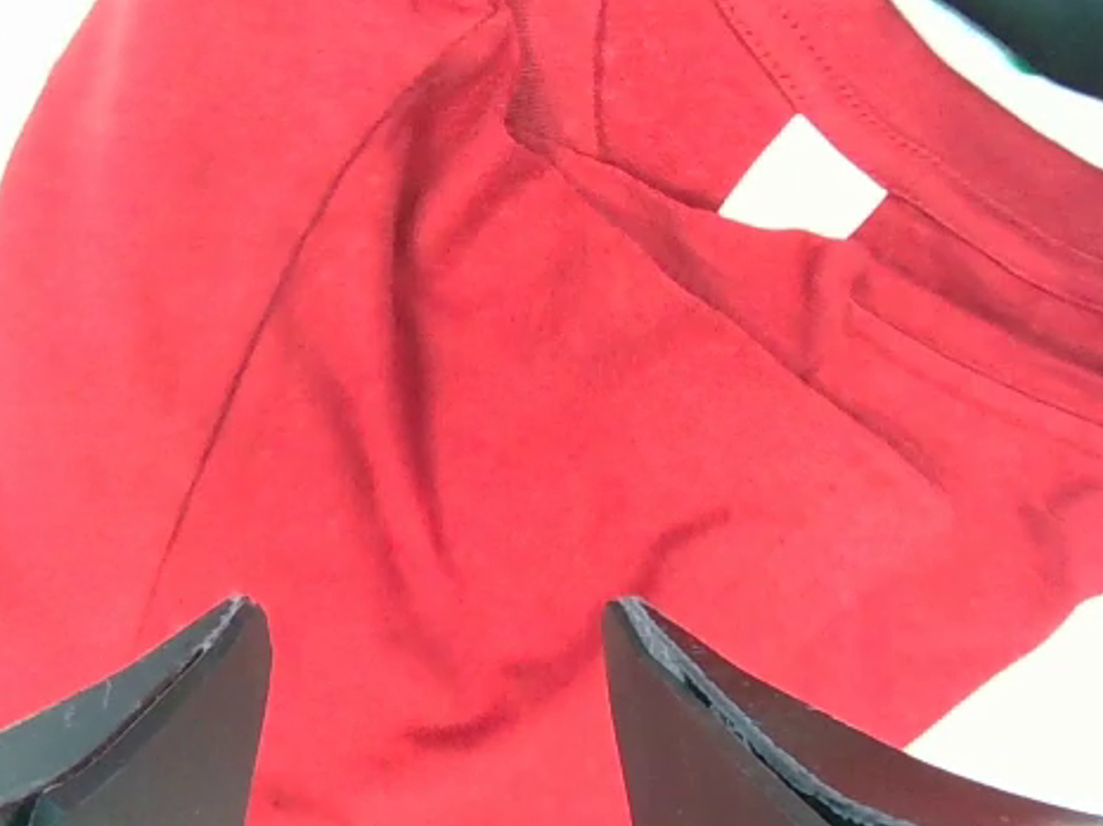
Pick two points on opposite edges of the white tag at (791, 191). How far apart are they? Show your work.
Real size ~ 2.6 cm
Endpoints: (755, 159), (843, 238)
Apparent size = sqrt((843 - 755)**2 + (238 - 159)**2) = 118 px
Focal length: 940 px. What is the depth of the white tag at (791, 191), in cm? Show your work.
Distance from the camera = focal length * real size / apparent size = 940 * 2.6 / 118 = 20.7 cm
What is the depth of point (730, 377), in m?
0.206
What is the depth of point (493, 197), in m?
0.196
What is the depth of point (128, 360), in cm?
19.4
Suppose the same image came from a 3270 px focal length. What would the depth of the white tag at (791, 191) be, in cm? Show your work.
Distance from the camera = focal length * real size / apparent size = 3270 * 2.6 / 118 = 72.1 cm
